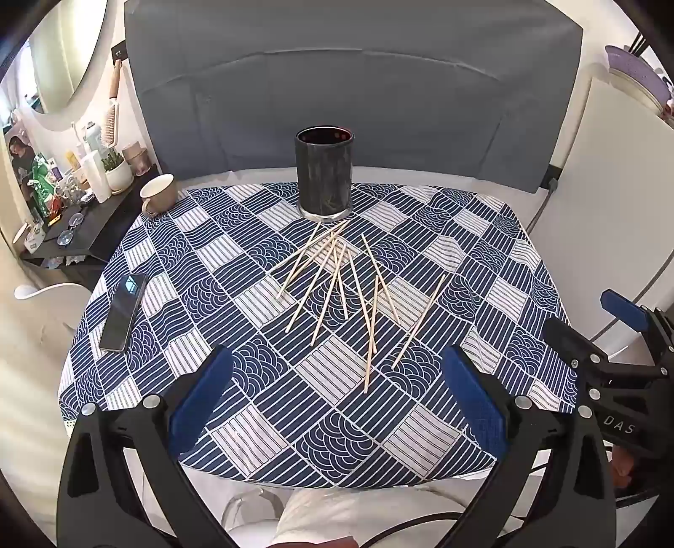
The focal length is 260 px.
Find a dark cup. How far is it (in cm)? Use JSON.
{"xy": [321, 147], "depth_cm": 38.5}
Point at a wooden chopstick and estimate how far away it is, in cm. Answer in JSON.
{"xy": [417, 326], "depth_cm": 35.8}
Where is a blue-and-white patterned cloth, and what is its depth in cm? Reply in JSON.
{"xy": [295, 419], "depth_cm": 27.8}
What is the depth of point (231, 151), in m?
0.584
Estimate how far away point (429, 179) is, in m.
0.645
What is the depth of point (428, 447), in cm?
25.2
